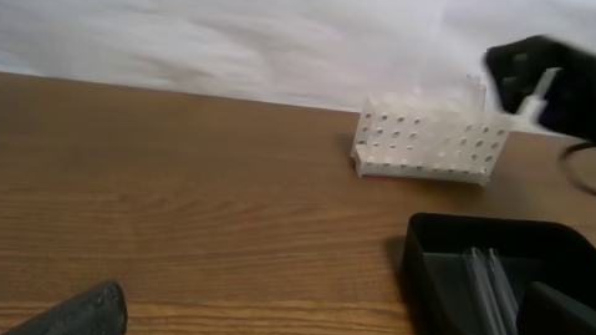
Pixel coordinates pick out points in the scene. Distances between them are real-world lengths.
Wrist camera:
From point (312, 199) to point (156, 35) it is 33cm.
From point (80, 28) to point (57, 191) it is 27cm.
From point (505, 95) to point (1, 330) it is 41cm.
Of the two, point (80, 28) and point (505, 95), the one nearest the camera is point (505, 95).
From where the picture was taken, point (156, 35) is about 57cm away.
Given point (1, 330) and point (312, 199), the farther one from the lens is point (312, 199).
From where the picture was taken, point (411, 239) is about 35cm away.
